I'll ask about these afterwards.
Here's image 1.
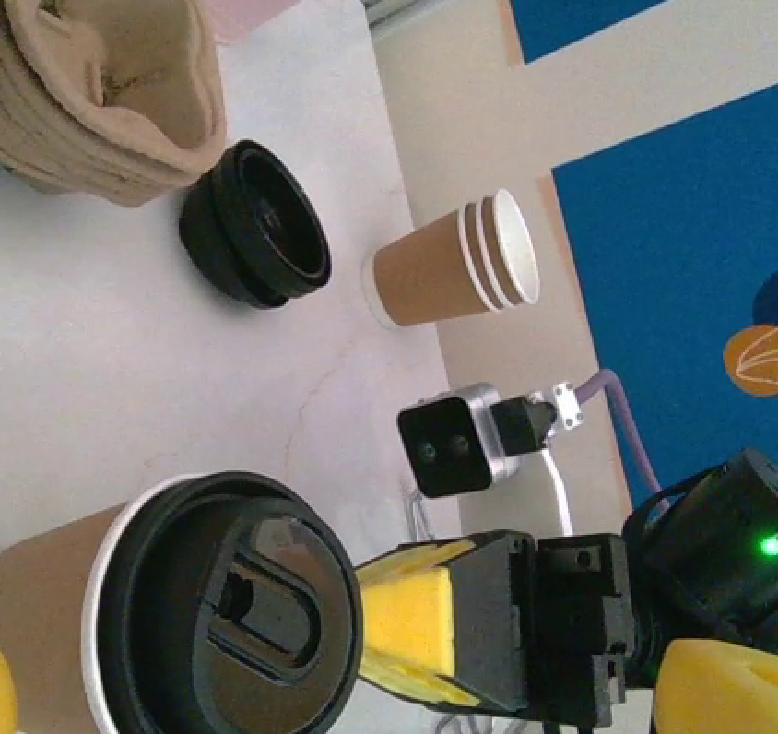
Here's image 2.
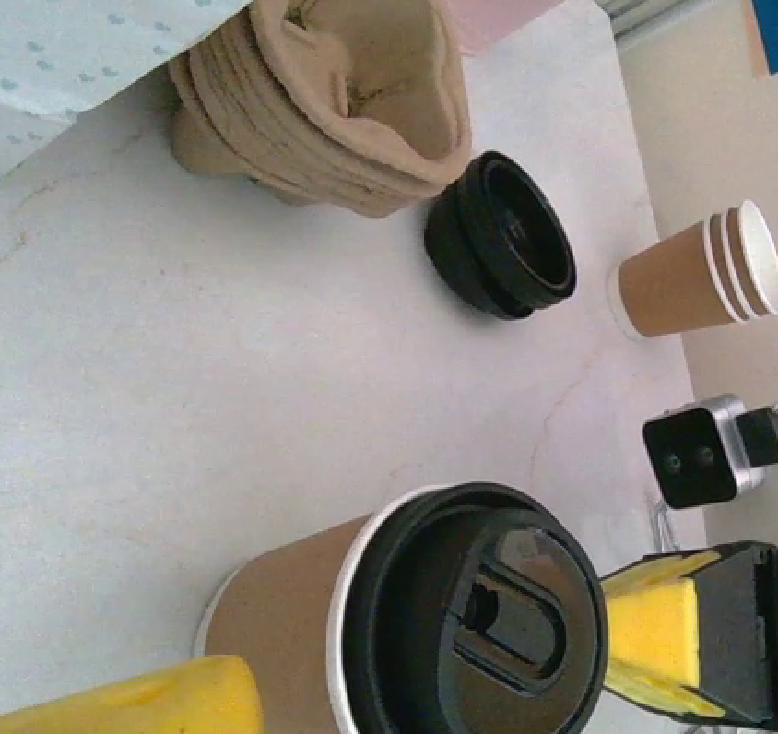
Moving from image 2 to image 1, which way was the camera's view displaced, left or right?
Right
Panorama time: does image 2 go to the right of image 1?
No
